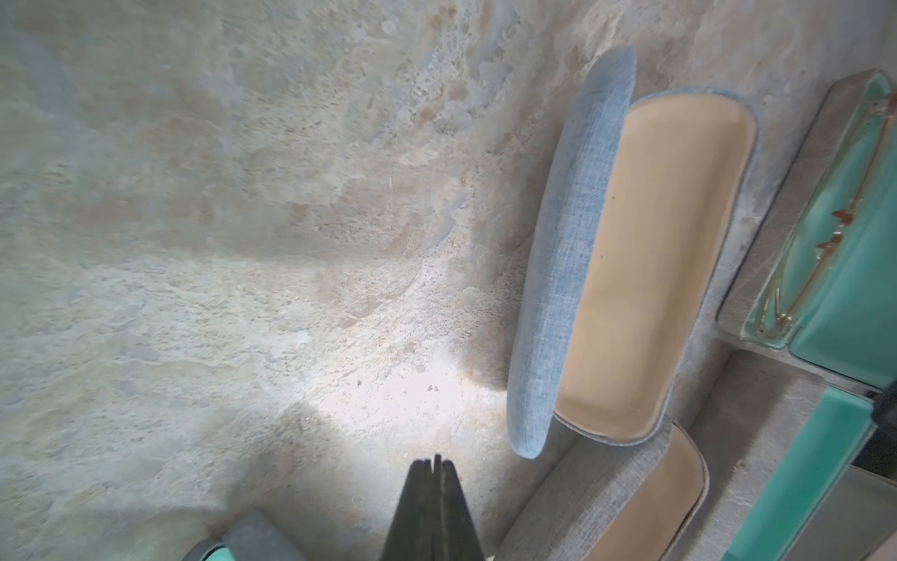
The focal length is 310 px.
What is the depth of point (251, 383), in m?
0.142
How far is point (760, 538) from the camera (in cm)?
23.8
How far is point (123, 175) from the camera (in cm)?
10.9
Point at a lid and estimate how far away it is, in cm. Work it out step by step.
Pixel: (568, 220)
Edge pixels: (533, 241), (591, 255)
Size in pixels = √((591 − 533)² + (255 − 241)²) = 60 px
Physical size ≈ 2.2 cm
Depth = focal length × physical size / size in pixels = 310 × 2.2 / 60 = 11.4 cm
